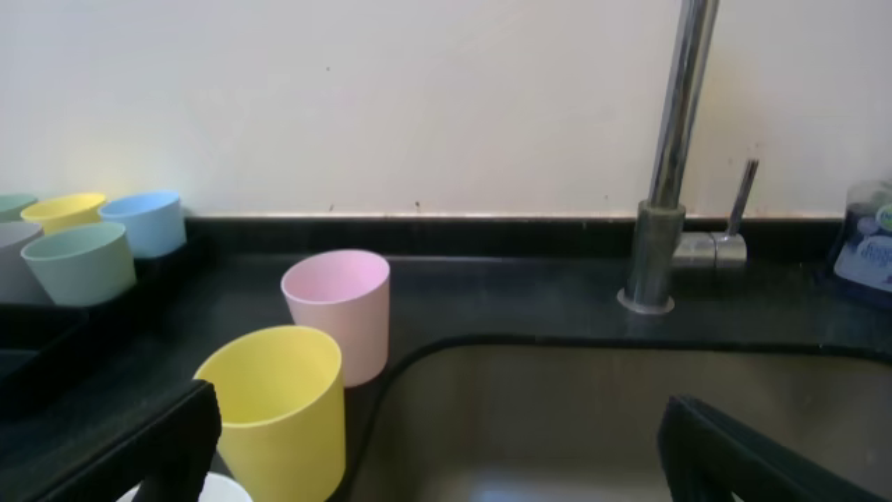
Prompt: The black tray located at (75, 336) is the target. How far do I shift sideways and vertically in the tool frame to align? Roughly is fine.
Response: 29 cm left, 15 cm down

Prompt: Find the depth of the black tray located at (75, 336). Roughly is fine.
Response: 35 cm

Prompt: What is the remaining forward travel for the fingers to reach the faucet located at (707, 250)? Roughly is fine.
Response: 27 cm

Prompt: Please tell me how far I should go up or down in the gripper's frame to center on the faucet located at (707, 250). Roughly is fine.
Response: 10 cm down

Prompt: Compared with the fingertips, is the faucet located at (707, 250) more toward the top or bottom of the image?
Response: top

